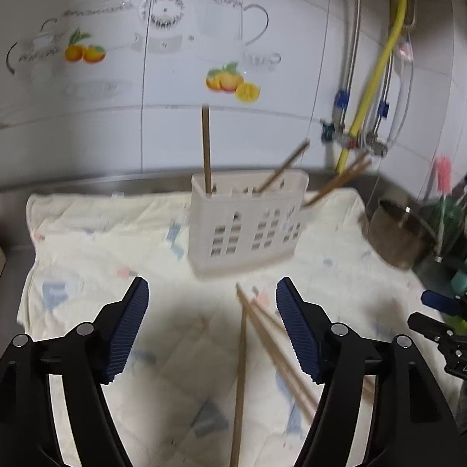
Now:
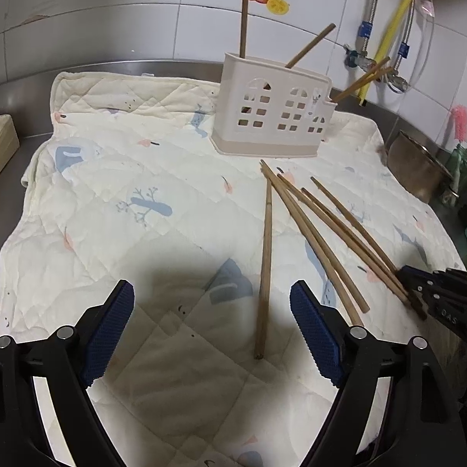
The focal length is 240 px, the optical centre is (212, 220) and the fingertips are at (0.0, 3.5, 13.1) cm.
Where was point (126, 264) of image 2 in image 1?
[124, 409]
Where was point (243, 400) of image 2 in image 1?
out of view
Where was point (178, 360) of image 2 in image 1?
out of view
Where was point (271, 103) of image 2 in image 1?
[243, 230]
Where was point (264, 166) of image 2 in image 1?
[239, 291]
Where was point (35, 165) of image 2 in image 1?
[27, 305]
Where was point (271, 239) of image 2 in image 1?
[245, 369]
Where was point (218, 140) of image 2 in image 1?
[194, 265]
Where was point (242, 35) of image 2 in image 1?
[206, 163]
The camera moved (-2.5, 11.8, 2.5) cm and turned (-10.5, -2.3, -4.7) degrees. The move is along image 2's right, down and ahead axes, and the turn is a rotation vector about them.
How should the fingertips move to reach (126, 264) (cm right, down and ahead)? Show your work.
In image 1: (124, 409)
Lens distortion: too large to triangulate
Depth ≈ 19.1 cm
Right of the camera ≈ -7.2 cm
Down from the camera ≈ 3.7 cm
Offset = (right, down, depth) − fingertips = (-7.2, 3.7, 19.1) − (0.0, 3.5, 13.1) = (-7.2, 0.2, 6.0) cm
Is that point where the fingertips would close? no
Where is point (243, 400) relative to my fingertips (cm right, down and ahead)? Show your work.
In image 1: out of view, so can't triangulate
Depth ≈ 12.7 cm
Right of the camera ≈ 2.1 cm
Down from the camera ≈ 12.2 cm
Offset = (right, down, depth) − fingertips = (2.1, 12.2, 12.7) − (0.0, 3.5, 13.1) = (2.1, 8.7, -0.4) cm
Is that point where the fingertips would close? no
